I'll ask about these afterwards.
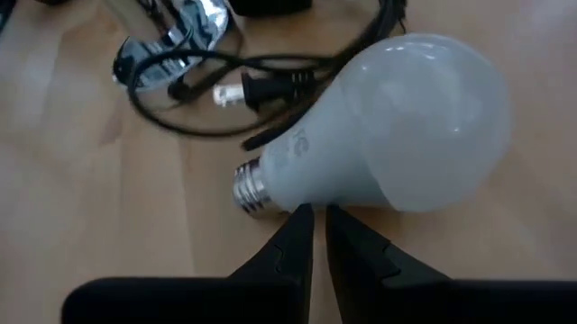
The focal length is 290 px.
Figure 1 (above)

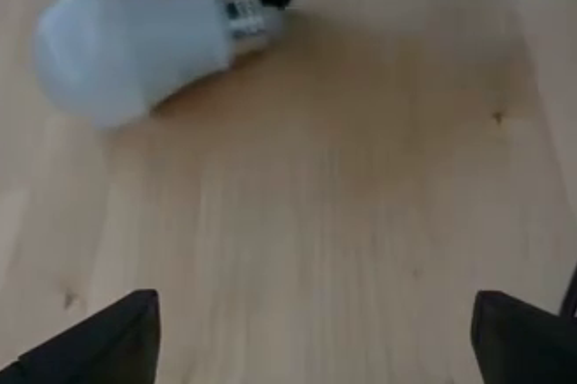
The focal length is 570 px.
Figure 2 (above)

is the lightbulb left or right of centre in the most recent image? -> left
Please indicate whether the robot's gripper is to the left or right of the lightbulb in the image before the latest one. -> left
